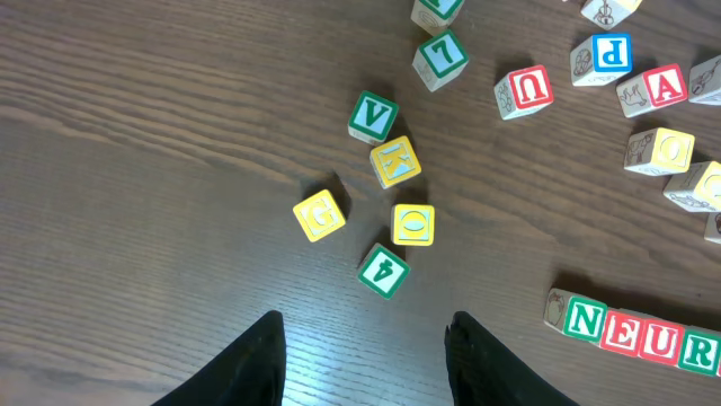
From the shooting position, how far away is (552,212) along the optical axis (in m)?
0.304

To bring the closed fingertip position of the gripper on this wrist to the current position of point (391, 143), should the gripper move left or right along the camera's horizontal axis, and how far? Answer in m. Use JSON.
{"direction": "right", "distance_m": 0.022}

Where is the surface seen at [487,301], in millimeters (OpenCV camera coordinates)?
(103, 81, 301)

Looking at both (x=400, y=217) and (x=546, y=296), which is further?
(x=546, y=296)

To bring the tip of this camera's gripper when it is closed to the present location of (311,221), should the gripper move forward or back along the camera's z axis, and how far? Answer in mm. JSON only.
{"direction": "forward", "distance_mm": 176}

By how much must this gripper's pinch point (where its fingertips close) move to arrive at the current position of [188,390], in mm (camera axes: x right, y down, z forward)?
(-27, -4, -38)

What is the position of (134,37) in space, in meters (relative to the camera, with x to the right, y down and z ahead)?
(-0.192, -0.139, 0.305)

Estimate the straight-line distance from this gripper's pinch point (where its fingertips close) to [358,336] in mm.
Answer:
217

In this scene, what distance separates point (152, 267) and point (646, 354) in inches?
15.40

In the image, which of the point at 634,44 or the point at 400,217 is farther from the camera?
the point at 634,44

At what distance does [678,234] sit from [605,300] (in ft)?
0.277

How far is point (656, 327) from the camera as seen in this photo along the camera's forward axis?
273 millimetres

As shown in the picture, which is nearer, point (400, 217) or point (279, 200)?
point (400, 217)

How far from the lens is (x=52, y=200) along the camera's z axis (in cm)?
29.9

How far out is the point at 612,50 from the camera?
279 millimetres

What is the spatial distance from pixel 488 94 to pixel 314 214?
17.6 centimetres

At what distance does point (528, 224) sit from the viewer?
30.4cm

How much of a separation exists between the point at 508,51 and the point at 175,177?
11.75 inches

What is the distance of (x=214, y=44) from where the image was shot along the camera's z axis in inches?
12.01

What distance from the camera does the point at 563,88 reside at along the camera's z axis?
0.308 meters

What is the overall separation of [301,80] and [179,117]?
0.347 ft

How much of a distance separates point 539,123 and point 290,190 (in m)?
0.216

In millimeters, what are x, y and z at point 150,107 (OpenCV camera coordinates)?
(-177, -80, 303)

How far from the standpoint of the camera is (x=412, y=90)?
1.003ft

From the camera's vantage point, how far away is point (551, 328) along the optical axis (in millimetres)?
302
